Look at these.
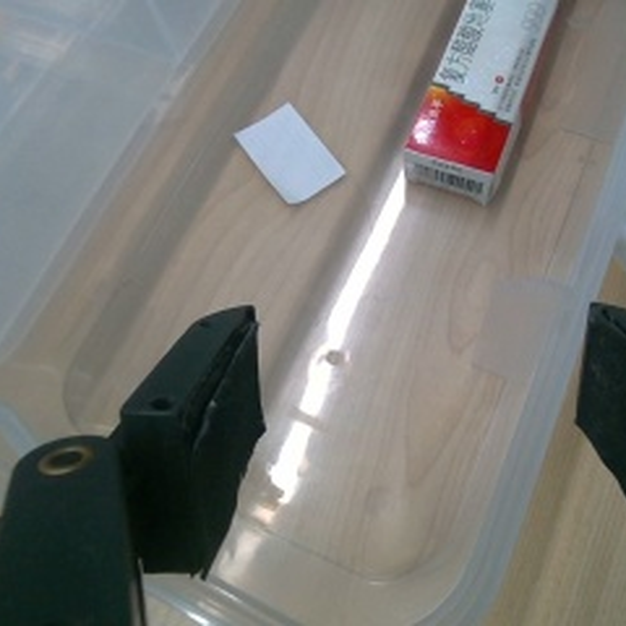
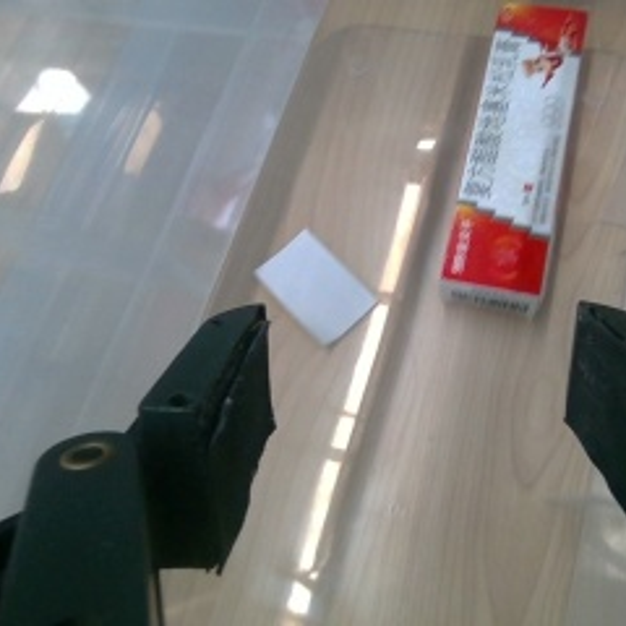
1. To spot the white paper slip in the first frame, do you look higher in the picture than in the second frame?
yes
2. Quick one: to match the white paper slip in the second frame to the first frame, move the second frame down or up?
up
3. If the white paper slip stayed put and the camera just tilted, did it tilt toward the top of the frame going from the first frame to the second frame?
yes
